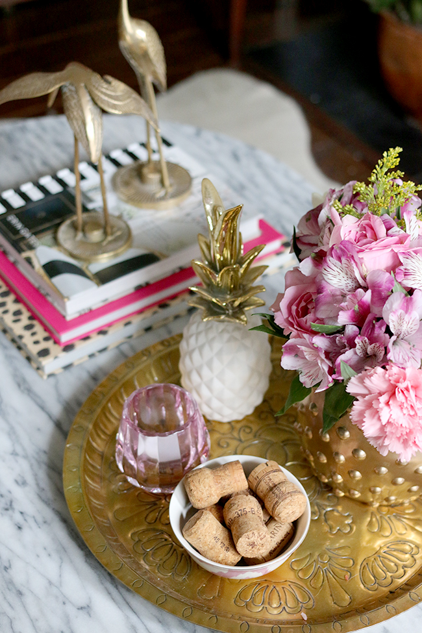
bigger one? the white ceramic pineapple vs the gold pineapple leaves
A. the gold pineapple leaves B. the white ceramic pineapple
B

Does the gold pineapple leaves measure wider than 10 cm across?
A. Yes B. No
B

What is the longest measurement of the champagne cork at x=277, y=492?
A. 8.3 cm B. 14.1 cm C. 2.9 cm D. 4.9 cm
D

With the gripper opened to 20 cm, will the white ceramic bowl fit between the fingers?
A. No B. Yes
B

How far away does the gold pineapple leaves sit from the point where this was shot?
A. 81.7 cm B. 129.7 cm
A

